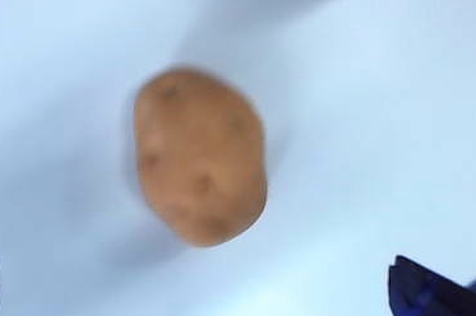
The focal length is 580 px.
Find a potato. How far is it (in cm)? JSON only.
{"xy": [199, 154], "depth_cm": 25.9}
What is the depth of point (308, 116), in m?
0.325
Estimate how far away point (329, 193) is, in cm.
32.0
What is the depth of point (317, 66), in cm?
32.9
